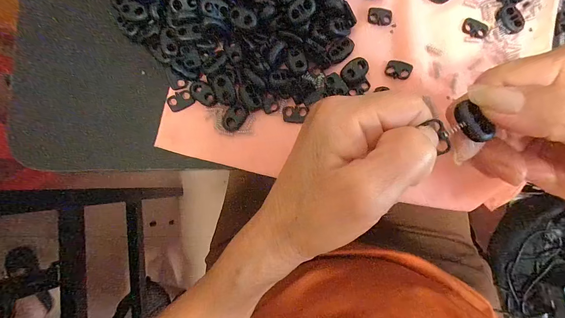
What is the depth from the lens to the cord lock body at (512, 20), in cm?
19.8
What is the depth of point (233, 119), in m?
0.192
